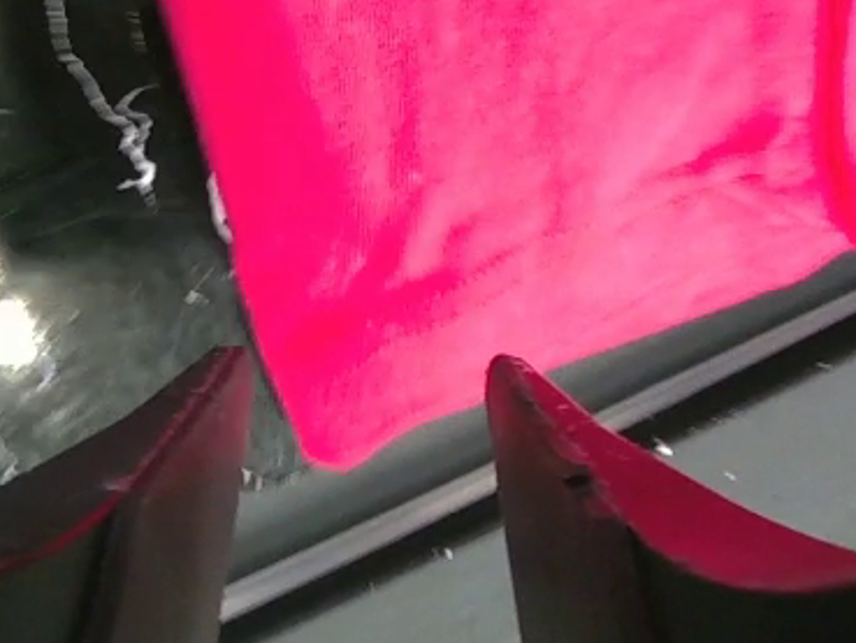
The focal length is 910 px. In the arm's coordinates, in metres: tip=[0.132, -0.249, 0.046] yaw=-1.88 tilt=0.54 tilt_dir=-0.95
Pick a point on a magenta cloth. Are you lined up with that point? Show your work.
Magenta cloth: pixel (595, 15)
Going straight down, the gripper lands at: (317, 300)
Offset right in the picture ~ 0.054 m
Offset up in the picture ~ 0.052 m
Picture right, in the arm's axes = (cos(yaw), sin(yaw)) = (cos(-1.88), sin(-1.88)) = (-0.304, -0.953)
Picture up, in the arm's axes = (-sin(yaw), cos(yaw)) = (0.953, -0.304)
Move = offset right * picture right + offset up * picture up = 0.054 * (-0.304, -0.953) + 0.052 * (0.953, -0.304) = (0.033, -0.067) m
Target = tip + move = (0.132, -0.249) + (0.033, -0.067) = (0.165, -0.316) m
Length of the move = sqrt(0.033**2 + (-0.067)**2) = 0.075 m
Lined up (within 0.02 m)? 0.075 >= 0.02, so no
